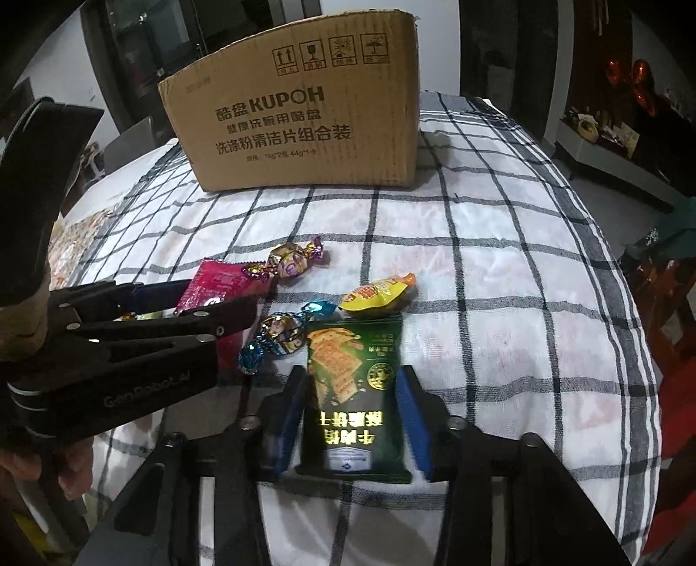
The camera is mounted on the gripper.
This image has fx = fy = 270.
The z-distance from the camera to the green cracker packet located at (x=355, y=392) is 4.4 inches.
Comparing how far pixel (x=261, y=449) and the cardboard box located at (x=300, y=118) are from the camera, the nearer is pixel (x=261, y=449).
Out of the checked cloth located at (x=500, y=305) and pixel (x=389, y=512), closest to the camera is pixel (x=389, y=512).
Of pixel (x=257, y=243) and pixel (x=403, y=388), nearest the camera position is pixel (x=403, y=388).
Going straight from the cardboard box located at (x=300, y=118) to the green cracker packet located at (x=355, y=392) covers 7.6 inches.
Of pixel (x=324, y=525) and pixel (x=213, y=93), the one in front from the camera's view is pixel (x=324, y=525).
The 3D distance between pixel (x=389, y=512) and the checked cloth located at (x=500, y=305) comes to 5.1 inches.
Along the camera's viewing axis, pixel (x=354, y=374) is 4.6 inches out.
